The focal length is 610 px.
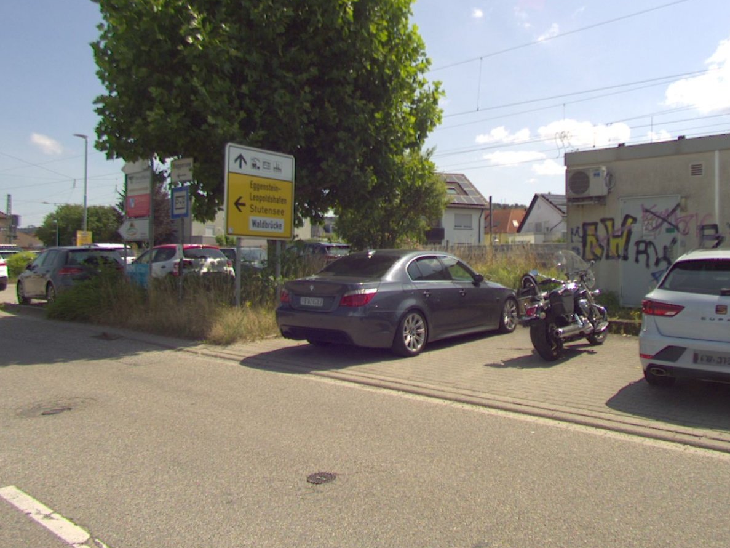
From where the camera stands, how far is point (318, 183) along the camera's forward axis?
40.7ft

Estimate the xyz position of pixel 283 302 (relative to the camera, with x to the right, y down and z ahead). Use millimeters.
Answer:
(-1079, 366, 8323)

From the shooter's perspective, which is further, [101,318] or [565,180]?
[565,180]

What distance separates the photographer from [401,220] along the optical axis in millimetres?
16988

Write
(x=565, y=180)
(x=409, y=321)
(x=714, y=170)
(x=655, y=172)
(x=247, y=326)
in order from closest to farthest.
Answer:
(x=409, y=321), (x=247, y=326), (x=714, y=170), (x=655, y=172), (x=565, y=180)

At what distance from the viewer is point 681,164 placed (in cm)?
1154

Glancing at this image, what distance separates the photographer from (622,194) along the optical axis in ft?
40.6

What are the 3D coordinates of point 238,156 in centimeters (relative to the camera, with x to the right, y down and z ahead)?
(-211, -193, 1034)

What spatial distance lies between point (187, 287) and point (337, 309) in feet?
19.7

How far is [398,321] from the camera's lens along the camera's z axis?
788 centimetres

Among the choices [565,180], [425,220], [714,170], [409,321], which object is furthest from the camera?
[425,220]

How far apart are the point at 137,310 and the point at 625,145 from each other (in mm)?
10160

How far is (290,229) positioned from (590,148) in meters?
6.66

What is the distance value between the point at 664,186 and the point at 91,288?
11.6m

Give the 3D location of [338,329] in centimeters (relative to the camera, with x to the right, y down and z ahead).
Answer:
(-32, 65, 759)

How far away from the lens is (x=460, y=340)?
31.5ft

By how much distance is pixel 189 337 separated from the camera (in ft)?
33.0

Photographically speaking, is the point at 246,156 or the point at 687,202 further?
the point at 687,202

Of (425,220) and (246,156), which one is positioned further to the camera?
(425,220)

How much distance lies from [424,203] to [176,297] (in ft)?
24.1

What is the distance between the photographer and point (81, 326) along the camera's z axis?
1229 cm

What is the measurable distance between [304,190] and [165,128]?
12.7ft

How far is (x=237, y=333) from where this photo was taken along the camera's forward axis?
9.51 meters
